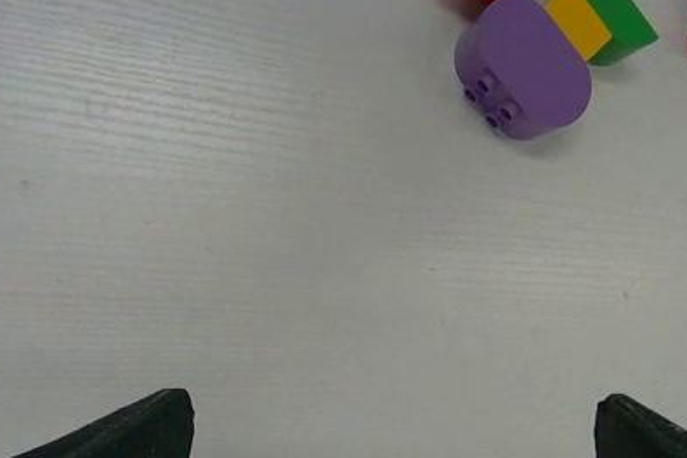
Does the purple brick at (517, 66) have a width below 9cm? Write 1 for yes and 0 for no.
1
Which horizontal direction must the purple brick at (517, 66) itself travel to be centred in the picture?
left
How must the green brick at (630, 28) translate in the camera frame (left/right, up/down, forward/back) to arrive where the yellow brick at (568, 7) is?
3.1cm left, 0.5cm up and 0.9cm back
